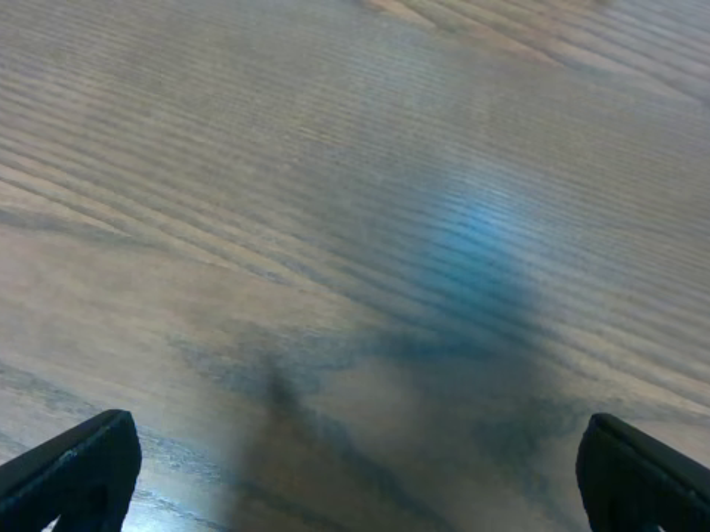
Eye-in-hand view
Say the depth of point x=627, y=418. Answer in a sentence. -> That's 19.1 cm.
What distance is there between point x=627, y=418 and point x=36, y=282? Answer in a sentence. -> That's roughly 24.5 cm.
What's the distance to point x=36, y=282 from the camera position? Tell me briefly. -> Close to 19.3 cm.
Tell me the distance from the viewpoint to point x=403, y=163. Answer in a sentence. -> It's 23.4 cm away.
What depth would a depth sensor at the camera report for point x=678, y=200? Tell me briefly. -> Roughly 24.1 cm.
